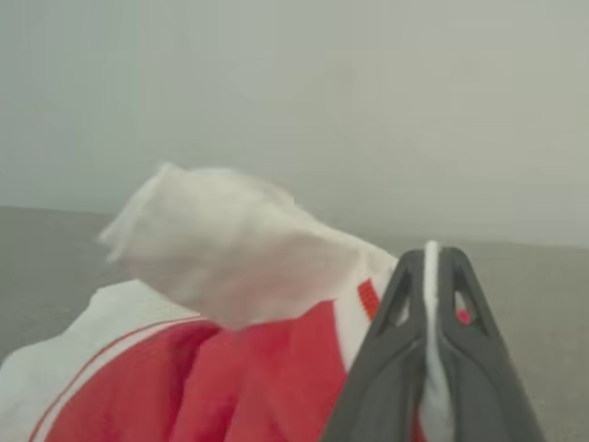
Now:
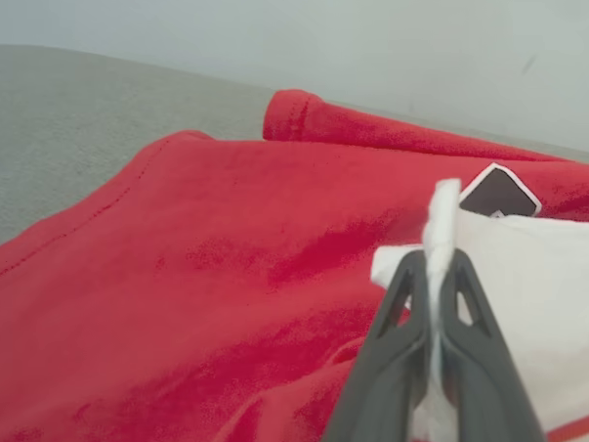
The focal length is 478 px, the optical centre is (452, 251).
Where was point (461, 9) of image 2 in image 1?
[372, 145]
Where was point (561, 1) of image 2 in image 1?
[454, 131]
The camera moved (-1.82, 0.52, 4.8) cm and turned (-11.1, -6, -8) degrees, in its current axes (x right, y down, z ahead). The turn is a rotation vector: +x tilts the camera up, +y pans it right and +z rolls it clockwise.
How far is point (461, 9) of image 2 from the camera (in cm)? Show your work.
Same point in image 1: (372, 145)
Lens distortion: small
With the camera's turn undone = (372, 145) rotated by (11.1, 6, 8) degrees = (442, 37)
Parallax in y = 37 - 9 = 28 px
Pixels from centre = 37 - 251 = -214 px
Depth = (focal length · move down - pixels from centre · move ahead) / parallax = (478 · 0.52 - (-214) · 4.8) / 28 = (248.56 - (-1027.2)) / 28 = 1275.76 / 28 = 45.6 cm
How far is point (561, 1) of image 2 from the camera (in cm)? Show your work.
Same point in image 1: (454, 131)
Lens distortion: small
With the camera's turn undone = (454, 131) rotated by (11.1, 6, 8) degrees = (531, 30)
Parallax in x = 531 - 561 = -30 px
Pixels from centre = 531 - 452 = 79 px
Depth = (focal length · move right - pixels from centre · move ahead) / parallax = (478 · (-1.82) - 79 · 4.8) / (-30) = (-869.96 - 379.2) / (-30) = -1249.16 / (-30) = 41.6 cm
